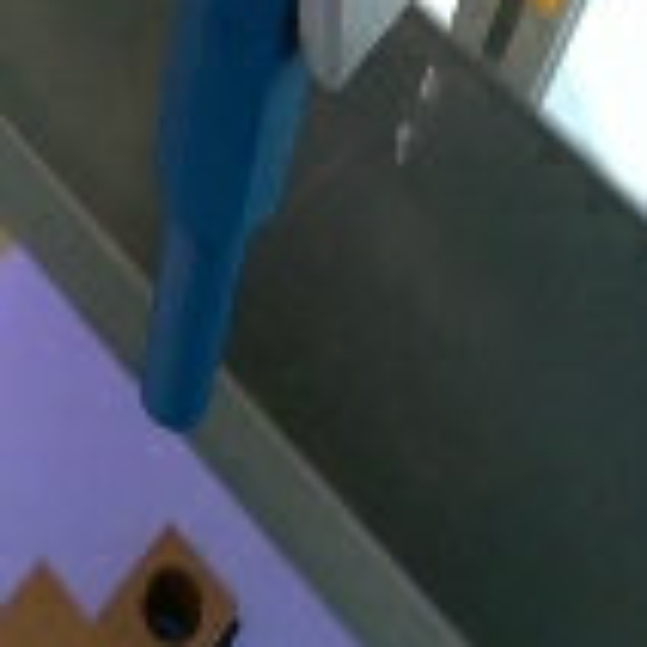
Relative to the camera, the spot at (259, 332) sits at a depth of four hundred two millimetres.
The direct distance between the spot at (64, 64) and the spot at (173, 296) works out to two hundred sixty-two millimetres.
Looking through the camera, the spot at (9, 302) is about three hundred thirty-seven millimetres away.
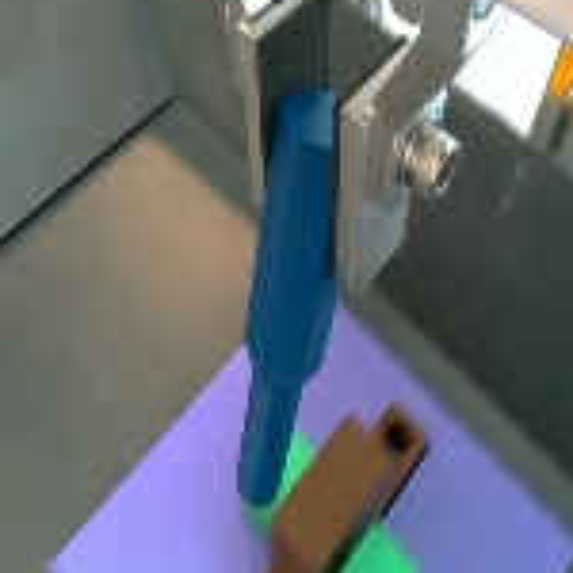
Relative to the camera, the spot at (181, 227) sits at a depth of five hundred thirty-three millimetres.
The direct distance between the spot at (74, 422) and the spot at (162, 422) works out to sixty-six millimetres.
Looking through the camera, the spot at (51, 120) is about five hundred thirty-eight millimetres away.
